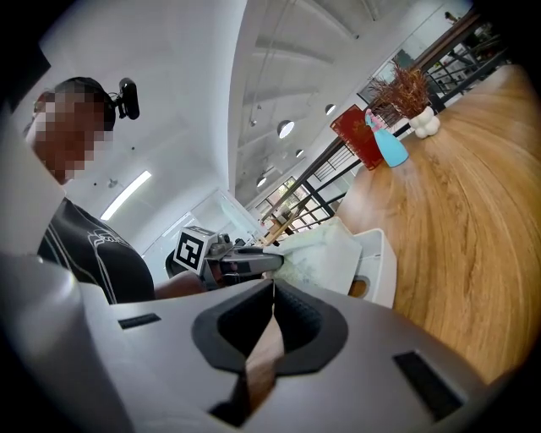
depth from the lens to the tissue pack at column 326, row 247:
17 centimetres
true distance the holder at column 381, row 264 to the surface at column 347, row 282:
7 centimetres
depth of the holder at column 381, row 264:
11 centimetres
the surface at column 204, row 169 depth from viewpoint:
310 centimetres
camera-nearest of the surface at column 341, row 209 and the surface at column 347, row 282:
The surface at column 347, row 282
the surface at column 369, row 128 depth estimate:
41 centimetres
